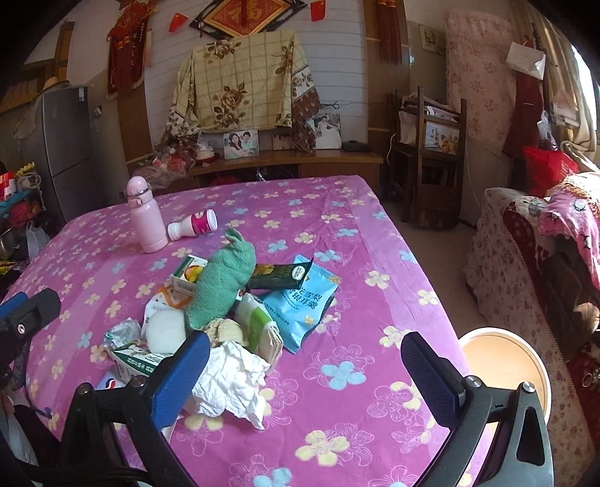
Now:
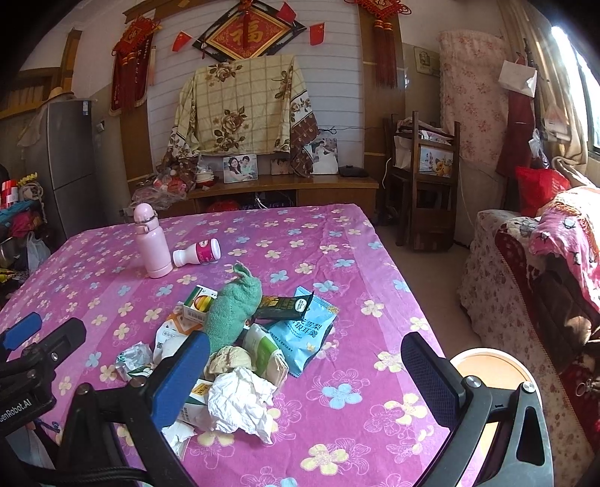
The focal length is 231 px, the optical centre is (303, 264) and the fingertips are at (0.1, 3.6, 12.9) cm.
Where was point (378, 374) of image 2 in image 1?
[384, 350]
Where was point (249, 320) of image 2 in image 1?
[243, 290]
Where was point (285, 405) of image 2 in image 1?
[280, 385]
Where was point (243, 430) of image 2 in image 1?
[232, 413]
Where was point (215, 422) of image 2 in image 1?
[198, 403]
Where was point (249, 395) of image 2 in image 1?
[237, 374]
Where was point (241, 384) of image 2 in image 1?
[229, 360]
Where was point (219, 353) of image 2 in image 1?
[208, 327]
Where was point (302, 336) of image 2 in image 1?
[300, 307]
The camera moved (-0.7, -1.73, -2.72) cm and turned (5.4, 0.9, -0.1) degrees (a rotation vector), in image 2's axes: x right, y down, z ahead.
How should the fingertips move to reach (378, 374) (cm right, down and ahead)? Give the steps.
Same point in image 1: (384, 350)
Lens distortion: too large to triangulate
Depth ≈ 25.6 cm
Right of the camera ≈ 9.4 cm
Down from the camera ≈ 13.8 cm
Offset = (right, down, depth) - fingertips = (9.4, 13.8, 25.6) - (0.1, 3.6, 12.9) = (9.3, 10.2, 12.7) cm
Between the fingers? no
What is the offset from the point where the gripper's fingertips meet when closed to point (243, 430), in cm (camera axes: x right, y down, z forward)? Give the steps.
Same point in image 1: (232, 413)
Lens distortion: significant, but it mostly cancels in the depth
Corrected for the turn = (232, 413) rotated by (-5.4, -0.9, 0.1) degrees = (223, 447)
Shift in x = 223 - 243 = -20 px
Pixels from centre = 223 - 303 = -80 px
Depth = (focal length * move right - pixels from centre * move ahead) / shift = (231 * (-0.7) - (-80) * (-2.72)) / (-20) = (-161.7 - 217.6) / (-20) = -379.3 / (-20) = 19.0 cm
Right of the camera ≈ -6.3 cm
Down from the camera ≈ 17.4 cm
Offset = (right, down, depth) - fingertips = (-6.3, 17.4, 19.0) - (0.1, 3.6, 12.9) = (-6.4, 13.8, 6.1) cm
Between the fingers? no
